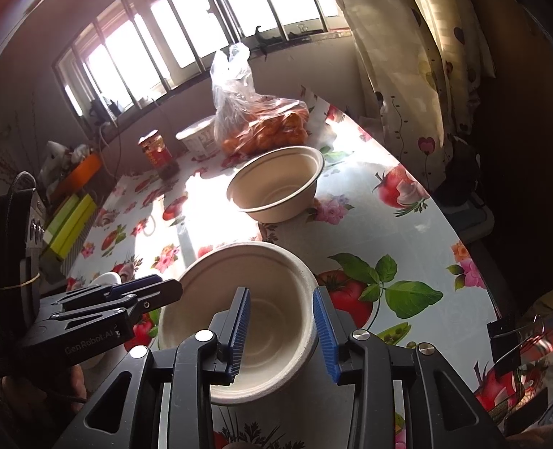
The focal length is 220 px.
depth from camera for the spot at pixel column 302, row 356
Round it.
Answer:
5 inches
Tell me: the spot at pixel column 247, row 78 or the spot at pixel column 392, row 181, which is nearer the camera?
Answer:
the spot at pixel column 392, row 181
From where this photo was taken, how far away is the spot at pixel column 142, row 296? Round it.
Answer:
5 inches
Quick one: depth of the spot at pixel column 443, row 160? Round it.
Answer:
15 inches
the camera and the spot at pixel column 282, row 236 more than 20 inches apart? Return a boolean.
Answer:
false
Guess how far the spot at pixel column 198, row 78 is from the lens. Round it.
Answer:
23 inches
